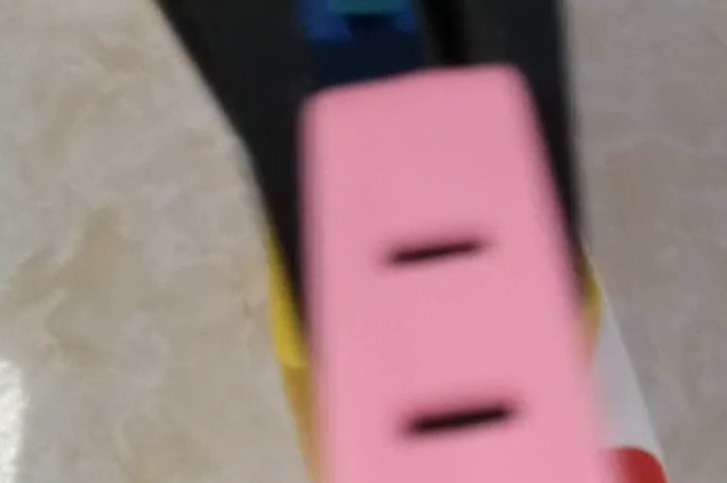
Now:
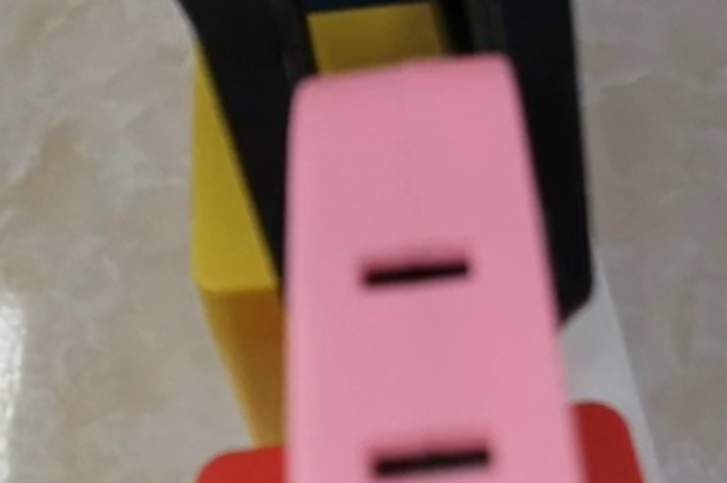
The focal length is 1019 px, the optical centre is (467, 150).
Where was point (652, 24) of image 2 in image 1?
[644, 92]
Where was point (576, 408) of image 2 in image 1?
[616, 452]
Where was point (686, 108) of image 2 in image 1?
[680, 170]
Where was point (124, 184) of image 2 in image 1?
[167, 263]
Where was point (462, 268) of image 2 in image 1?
moved
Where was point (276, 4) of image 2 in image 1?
moved
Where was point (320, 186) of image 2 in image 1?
moved
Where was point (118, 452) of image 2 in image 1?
out of view
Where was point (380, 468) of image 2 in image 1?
on the gripper
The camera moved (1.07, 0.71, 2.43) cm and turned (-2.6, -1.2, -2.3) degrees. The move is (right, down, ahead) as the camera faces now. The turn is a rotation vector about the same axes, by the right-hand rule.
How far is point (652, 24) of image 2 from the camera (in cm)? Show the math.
Same point in image 1: (644, 92)
Lens distortion: small
Without the rotation = (644, 92) rotated by (2.6, 1.2, 2.3) degrees = (670, 53)
Shift in y = 53 − 24 = 29 px
Pixels from centre = 53 − 150 = -97 px
Depth = (focal length × move down − pixels from centre × move ahead) / shift = (1019 × 0.71 − (-97) × 2.43) / 29 = (723.49 − (-235.71)) / 29 = 959.2 / 29 = 33.1 cm
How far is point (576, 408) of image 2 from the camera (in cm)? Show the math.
Same point in image 1: (616, 452)
Lens distortion: too large to triangulate
Depth ≈ 13.5 cm
